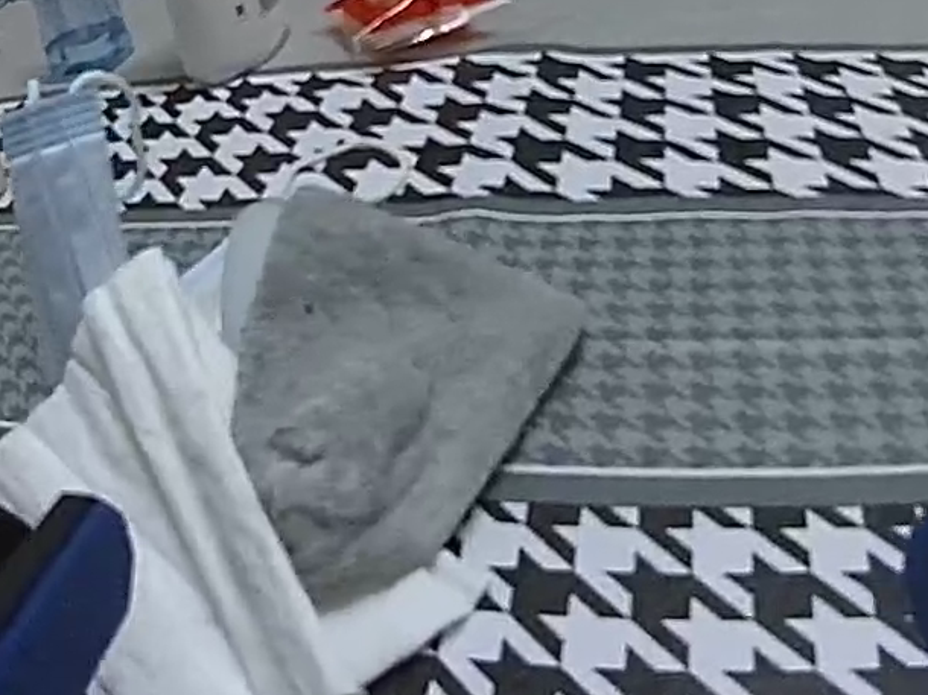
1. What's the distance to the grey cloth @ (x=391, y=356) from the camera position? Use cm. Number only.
20.7
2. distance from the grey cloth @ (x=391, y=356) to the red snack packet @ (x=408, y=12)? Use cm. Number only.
23.9
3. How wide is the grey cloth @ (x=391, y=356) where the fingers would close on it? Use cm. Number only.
6.2
